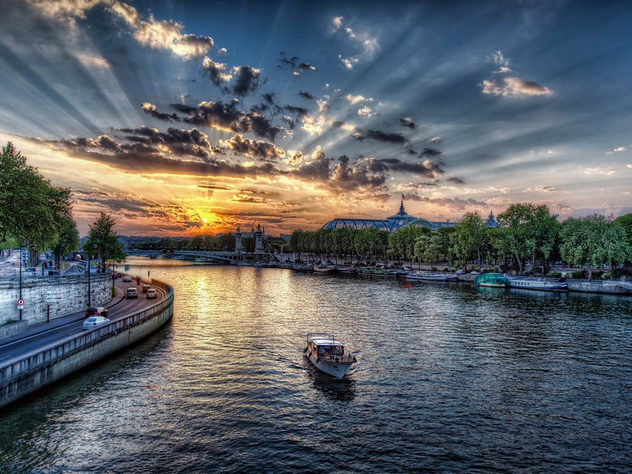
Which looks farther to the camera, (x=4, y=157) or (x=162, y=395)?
(x=4, y=157)

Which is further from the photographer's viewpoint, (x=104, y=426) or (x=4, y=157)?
(x=4, y=157)

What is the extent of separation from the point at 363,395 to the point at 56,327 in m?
30.6

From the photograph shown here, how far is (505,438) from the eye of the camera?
23.4m

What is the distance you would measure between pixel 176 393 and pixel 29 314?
20.9 m

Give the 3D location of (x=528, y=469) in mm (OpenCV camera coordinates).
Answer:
(10925, 11993, 20408)

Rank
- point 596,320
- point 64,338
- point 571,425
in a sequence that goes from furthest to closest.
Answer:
point 596,320 > point 64,338 > point 571,425

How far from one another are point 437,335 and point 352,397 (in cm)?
2279

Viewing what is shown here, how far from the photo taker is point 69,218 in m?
71.0

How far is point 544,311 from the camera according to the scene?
6625 centimetres

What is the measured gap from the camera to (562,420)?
25922mm

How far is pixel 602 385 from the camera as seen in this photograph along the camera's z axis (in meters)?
32.1

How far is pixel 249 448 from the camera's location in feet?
70.8

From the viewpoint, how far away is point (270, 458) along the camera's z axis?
20756 mm

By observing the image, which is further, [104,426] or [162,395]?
[162,395]

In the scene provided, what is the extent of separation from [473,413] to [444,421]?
2570 millimetres

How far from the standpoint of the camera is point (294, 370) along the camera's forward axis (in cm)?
3463

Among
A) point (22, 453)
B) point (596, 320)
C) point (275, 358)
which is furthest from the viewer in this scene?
point (596, 320)

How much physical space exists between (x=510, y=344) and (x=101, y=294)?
5444cm

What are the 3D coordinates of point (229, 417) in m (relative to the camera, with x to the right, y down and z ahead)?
(-5.63, 11.76, 24.98)

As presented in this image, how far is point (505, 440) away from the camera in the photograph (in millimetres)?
23198

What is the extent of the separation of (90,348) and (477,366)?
35.1 meters

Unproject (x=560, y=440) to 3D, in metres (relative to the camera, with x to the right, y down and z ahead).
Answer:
(14.39, 12.00, 23.37)
